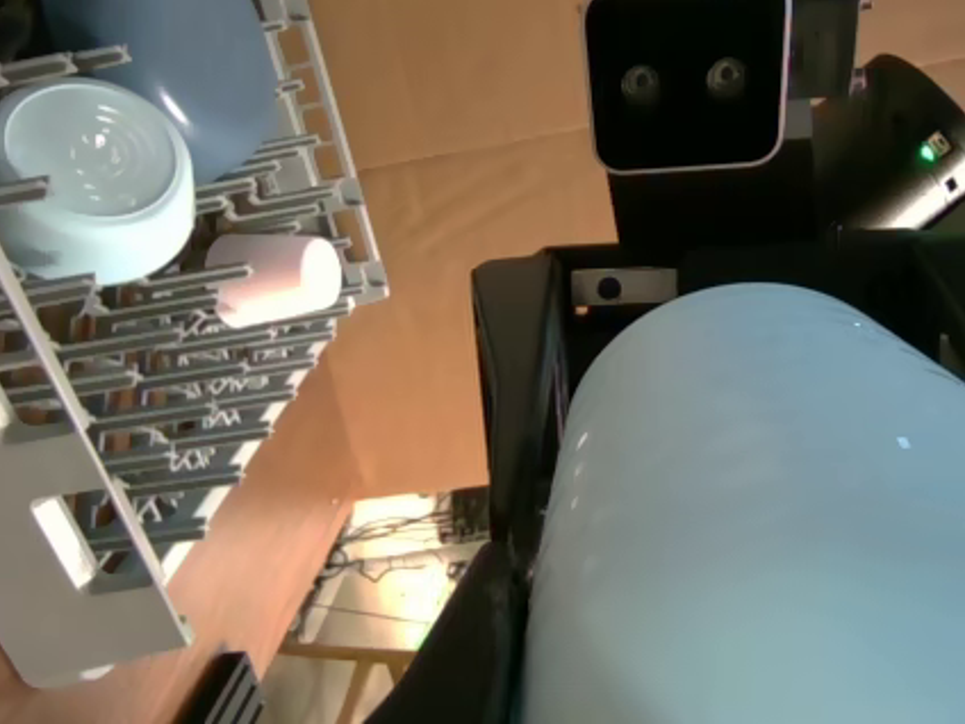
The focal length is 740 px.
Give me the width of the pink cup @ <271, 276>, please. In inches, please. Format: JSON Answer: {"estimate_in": 3.5}
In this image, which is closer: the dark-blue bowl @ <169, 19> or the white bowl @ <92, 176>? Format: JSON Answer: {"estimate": "white bowl"}
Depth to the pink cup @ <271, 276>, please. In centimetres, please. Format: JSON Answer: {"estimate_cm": 55.8}
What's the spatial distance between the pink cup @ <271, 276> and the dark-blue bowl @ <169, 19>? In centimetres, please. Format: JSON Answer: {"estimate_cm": 18.6}
